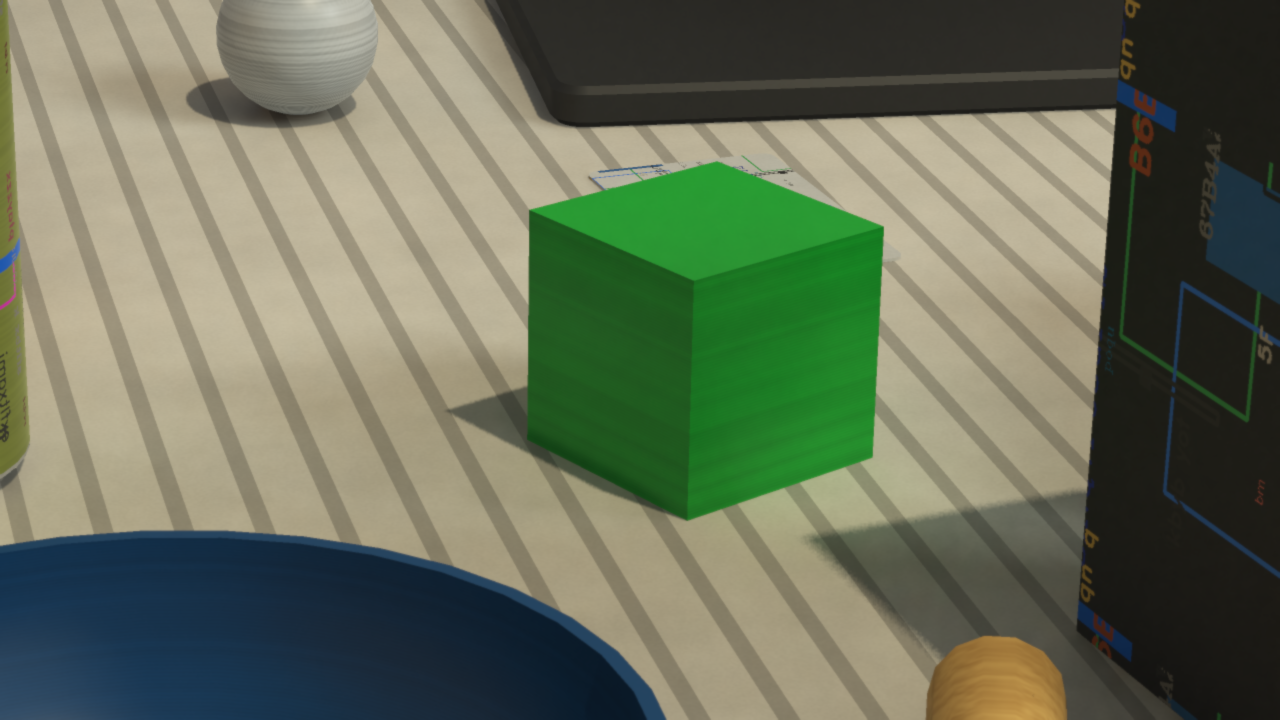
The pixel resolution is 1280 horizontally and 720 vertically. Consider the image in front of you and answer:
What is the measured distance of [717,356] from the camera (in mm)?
706

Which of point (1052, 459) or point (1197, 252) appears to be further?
point (1052, 459)

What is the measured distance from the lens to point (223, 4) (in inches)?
37.34

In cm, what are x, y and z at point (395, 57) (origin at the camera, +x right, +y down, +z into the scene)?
(-7.2, -9.0, 101.4)

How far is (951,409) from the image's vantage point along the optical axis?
77.4 cm

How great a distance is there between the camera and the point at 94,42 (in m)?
1.022

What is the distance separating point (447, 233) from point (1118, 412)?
27.3 cm

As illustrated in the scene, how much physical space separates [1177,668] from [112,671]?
196 mm

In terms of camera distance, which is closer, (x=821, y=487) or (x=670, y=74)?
(x=821, y=487)

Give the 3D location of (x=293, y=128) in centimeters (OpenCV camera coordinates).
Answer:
(-9.6, -6.4, 95.0)

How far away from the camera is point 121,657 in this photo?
1.938ft

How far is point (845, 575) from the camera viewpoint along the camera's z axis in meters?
0.692

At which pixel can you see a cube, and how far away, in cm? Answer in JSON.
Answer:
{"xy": [703, 336], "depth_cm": 70.1}

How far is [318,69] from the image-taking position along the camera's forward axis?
0.938m

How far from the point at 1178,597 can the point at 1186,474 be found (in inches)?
0.96

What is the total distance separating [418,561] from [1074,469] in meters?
0.208

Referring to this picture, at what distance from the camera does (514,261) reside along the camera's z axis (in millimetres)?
856

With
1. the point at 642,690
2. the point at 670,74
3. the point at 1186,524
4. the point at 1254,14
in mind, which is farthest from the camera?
the point at 670,74
